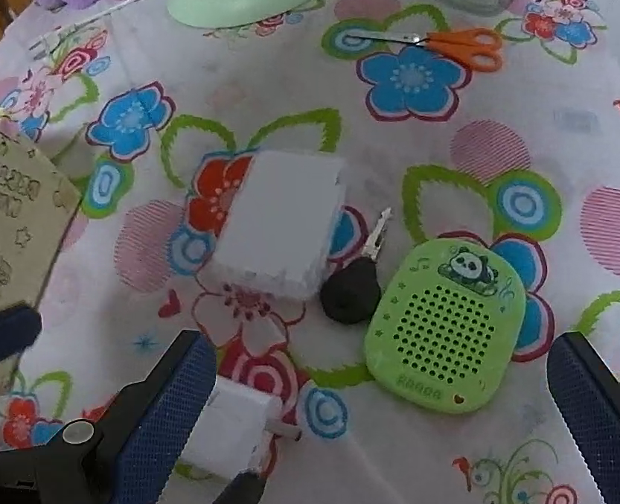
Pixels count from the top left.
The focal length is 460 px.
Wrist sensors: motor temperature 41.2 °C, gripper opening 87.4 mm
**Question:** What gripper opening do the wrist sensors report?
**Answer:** 87.4 mm

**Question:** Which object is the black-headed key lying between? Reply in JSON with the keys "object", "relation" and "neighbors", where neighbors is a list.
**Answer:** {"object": "key with a black head", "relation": "between", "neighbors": ["white box-shaped object", "green item with a panda picture"]}

**Question:** depth of the surface at (505, 282)
Give it in centimeters.
**Answer:** 22.8 centimetres.

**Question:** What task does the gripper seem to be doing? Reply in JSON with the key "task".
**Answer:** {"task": "reaching toward small items on a table, perhaps to pick one up"}

**Question:** Which lies at the greater depth: the flowered tablecloth at (251, 60) or the green panda speaker at (448, 321)?
**Answer:** The flowered tablecloth.

**Question:** How far away does the surface at (330, 279) sit from the point where this was shot, in centimeters?
**Answer:** 24.8 centimetres.

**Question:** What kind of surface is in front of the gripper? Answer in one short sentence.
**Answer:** It is a surface covered with a white cloth printed with colorful flowers.

